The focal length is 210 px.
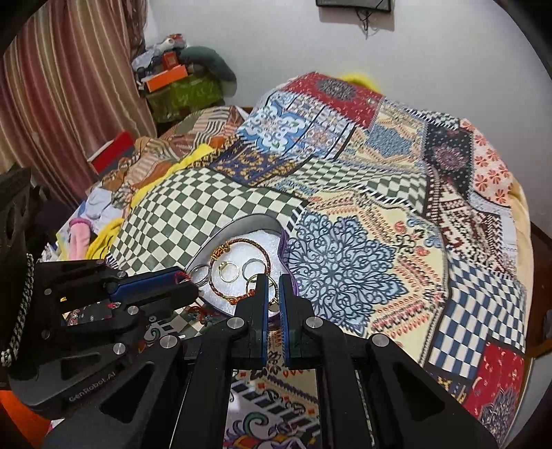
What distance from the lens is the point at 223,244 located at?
0.197m

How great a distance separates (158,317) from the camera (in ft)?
0.346

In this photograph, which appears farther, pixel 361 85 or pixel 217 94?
pixel 217 94

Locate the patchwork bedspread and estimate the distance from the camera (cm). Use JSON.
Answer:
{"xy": [380, 221], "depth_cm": 21.7}

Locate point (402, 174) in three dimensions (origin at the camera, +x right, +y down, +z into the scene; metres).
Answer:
(0.203, -0.082, 0.270)

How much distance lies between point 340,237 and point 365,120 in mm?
385

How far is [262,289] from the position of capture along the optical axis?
10.3cm

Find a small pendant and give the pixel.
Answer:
(273, 304)

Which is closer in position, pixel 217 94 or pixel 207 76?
pixel 207 76

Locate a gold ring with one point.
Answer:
[228, 271]

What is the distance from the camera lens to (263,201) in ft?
0.794

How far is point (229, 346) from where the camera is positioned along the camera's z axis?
0.067 m

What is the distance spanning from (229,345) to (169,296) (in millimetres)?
67

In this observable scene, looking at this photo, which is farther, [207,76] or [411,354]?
[207,76]

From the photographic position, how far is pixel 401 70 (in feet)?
2.421

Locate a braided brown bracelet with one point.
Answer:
(238, 244)

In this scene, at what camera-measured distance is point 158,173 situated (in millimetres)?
660

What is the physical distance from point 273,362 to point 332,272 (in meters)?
0.097

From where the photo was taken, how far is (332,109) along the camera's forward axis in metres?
0.426

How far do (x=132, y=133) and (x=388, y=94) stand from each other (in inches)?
72.41

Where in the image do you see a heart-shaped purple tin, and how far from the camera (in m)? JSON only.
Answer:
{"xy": [238, 221], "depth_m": 0.201}

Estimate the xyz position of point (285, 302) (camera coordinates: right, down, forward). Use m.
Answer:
(0.007, 0.033, 0.092)
